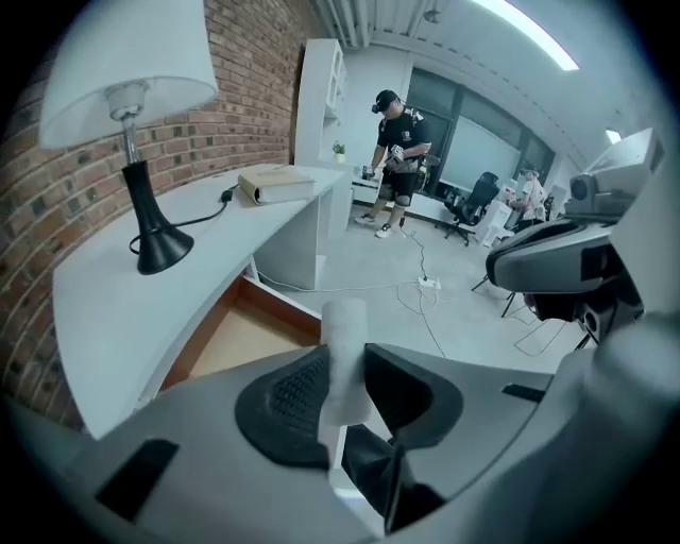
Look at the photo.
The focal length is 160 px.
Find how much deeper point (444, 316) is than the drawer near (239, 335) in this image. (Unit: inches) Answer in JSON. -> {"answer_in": 29.8}
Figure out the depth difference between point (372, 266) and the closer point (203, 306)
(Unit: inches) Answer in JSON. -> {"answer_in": 51.4}
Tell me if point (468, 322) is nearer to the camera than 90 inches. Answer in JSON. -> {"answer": true}
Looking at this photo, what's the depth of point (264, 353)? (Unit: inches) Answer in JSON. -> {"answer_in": 13.9}
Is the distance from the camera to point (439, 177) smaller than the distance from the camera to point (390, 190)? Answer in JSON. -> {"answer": false}
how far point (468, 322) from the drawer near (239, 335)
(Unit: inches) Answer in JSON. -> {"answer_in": 58.6}
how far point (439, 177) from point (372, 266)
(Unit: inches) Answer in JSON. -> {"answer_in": 101.8}
